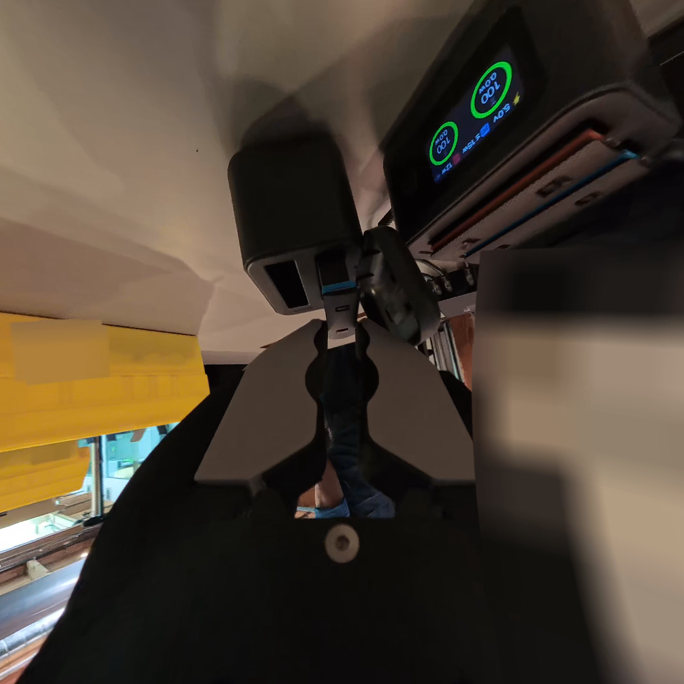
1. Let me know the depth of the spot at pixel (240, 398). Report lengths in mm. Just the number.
84
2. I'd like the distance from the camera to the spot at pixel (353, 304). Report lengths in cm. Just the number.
11.7
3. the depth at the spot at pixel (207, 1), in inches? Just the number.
2.9
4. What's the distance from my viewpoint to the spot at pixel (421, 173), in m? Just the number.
0.105
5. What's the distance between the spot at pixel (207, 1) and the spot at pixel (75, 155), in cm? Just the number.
7.6
